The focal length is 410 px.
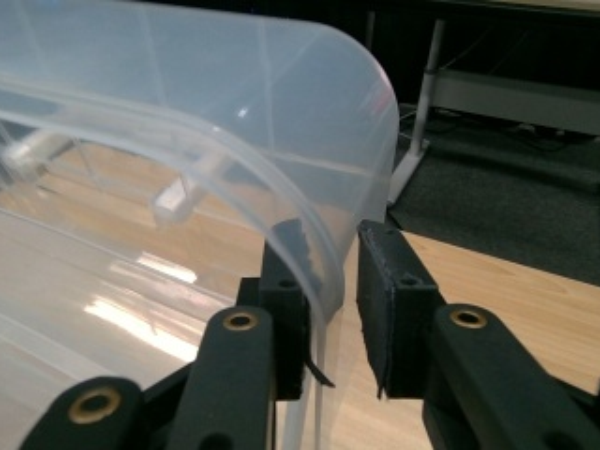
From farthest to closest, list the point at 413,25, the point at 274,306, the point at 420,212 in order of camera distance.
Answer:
the point at 413,25 → the point at 420,212 → the point at 274,306

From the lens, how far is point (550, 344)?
0.367 meters

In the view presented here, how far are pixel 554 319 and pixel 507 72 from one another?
1.526 m

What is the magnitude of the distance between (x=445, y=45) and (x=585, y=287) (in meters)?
1.481

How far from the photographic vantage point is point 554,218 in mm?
1468

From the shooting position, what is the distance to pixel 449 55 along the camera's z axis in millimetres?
1662

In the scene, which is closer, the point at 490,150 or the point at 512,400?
the point at 512,400

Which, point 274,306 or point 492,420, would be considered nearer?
point 492,420

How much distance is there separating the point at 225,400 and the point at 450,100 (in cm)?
171.0

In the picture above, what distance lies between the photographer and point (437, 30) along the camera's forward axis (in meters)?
1.414

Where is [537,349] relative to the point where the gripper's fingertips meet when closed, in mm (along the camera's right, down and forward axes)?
(203, 105, 250)

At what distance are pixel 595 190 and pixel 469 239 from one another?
2.068 ft

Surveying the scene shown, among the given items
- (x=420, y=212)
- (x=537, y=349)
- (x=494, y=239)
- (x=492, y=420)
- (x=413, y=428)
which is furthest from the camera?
(x=420, y=212)

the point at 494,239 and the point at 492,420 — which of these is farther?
the point at 494,239

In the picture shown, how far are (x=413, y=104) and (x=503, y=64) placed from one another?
1.691 feet

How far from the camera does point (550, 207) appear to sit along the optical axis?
151.4 centimetres

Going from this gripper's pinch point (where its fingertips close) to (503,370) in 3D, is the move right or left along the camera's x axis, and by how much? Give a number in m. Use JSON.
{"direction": "right", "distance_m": 0.021}

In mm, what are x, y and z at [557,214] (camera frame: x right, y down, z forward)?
(940, -37, 1484)

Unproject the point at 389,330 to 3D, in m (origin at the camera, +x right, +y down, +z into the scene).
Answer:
(0.016, 0.020, 0.075)

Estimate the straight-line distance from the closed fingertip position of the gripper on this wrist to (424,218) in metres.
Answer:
1.433

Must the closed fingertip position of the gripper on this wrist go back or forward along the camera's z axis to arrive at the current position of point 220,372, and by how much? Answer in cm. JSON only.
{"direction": "back", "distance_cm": 5.5}

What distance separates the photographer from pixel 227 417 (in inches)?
1.99

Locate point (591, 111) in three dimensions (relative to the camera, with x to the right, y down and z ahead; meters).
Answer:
(1.003, -0.390, 1.398)

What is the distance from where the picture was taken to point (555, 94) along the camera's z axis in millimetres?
1418

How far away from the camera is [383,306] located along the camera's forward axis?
7.7 centimetres

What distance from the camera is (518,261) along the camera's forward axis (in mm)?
1318

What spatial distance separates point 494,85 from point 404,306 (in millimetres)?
1651
